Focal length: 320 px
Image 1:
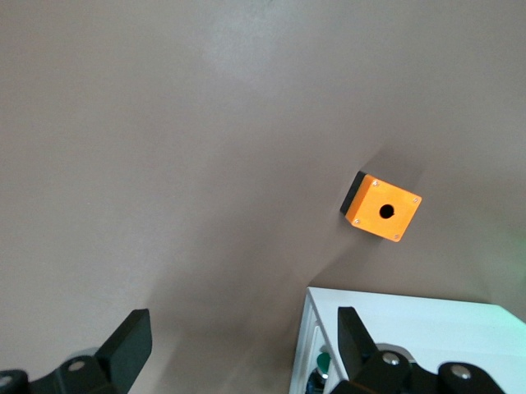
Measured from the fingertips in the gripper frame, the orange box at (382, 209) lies 18.0 cm right, 1.0 cm up and 28.8 cm forward.
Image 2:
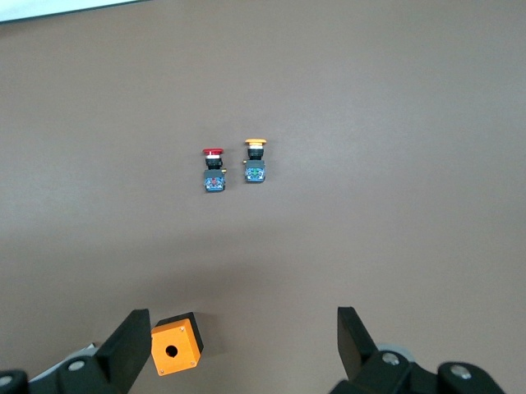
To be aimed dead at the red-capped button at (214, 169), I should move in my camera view up.
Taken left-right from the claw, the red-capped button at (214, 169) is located 7.8 cm left.
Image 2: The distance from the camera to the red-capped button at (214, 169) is 58.0 cm.
